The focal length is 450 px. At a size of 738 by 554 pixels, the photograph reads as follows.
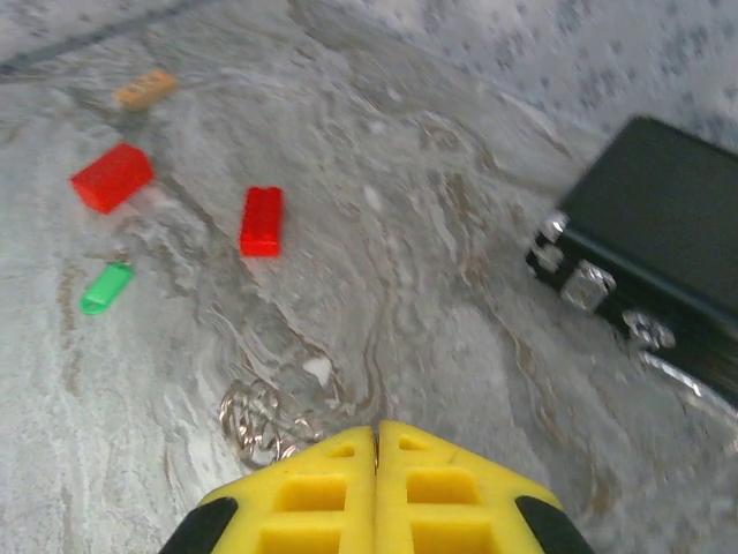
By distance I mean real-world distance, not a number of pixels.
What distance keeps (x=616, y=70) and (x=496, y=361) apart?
36.4 cm

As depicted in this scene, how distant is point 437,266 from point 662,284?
0.532 feet

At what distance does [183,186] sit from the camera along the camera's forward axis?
1.383 ft

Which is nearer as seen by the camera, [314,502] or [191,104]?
[314,502]

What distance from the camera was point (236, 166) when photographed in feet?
1.450

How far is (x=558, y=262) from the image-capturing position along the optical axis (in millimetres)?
337

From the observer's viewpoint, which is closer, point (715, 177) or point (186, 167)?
point (715, 177)

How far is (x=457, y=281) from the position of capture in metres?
0.374

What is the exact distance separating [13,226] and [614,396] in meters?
0.501

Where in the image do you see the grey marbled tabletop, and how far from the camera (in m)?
(460, 300), 0.362 m

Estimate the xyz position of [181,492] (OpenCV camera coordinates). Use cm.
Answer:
(-11.3, 12.9, 26.8)

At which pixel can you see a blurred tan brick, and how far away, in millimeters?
[145, 89], 487 millimeters

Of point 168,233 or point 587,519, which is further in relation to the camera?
point 168,233

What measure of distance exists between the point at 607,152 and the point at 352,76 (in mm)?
315

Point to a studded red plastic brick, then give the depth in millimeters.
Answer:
(111,178), 383 millimeters

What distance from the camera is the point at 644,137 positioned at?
1.287ft

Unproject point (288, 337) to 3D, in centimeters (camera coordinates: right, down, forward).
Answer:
(-6.1, 4.5, 33.4)

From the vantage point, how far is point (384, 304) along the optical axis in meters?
0.356

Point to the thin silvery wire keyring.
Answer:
(260, 418)

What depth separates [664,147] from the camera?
1.266ft

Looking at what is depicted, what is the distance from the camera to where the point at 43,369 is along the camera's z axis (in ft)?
1.012
